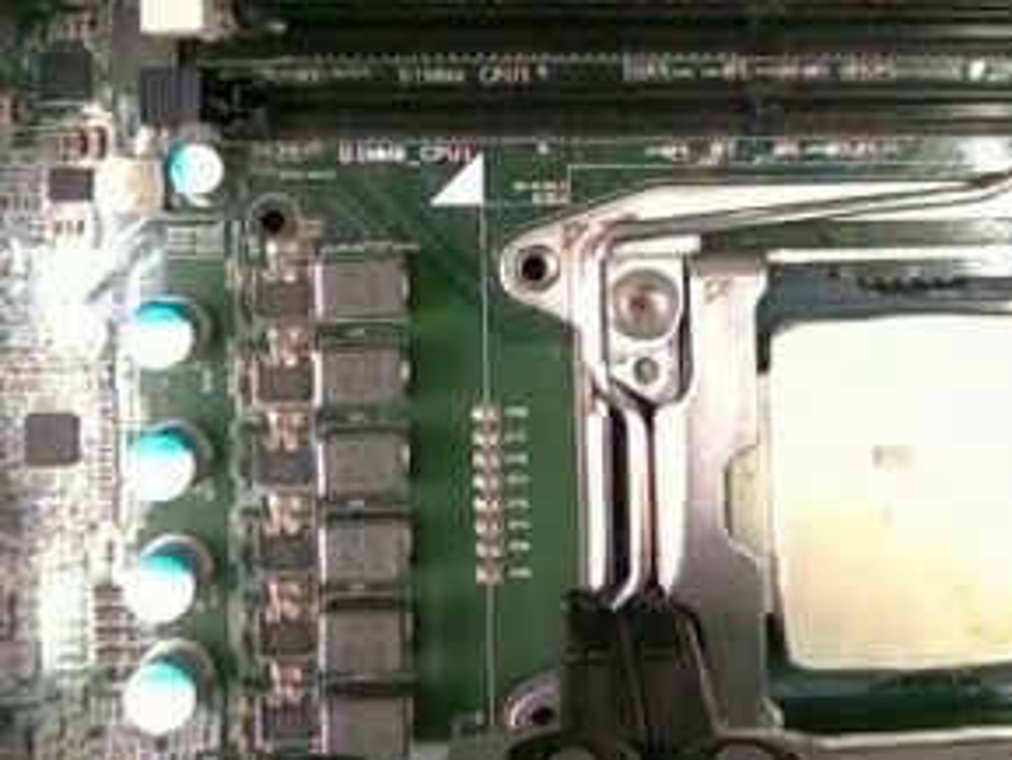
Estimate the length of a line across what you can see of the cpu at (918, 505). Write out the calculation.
Real span ≈ 4.3 cm
Opposite edges: (910, 317), (926, 671)
Apparent span = √((926 - 910)² + (671 - 317)²) = 354 px
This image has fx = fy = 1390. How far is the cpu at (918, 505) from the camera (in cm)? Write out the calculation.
Distance = focal length × real span / apparent span = 1390 × 4.3 / 354 = 16.9 cm
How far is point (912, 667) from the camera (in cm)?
16.8
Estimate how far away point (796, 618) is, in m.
0.17
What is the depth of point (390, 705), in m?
0.16
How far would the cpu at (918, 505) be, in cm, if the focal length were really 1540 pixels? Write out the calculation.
Distance = focal length × real span / apparent span = 1540 × 4.3 / 354 = 18.7 cm
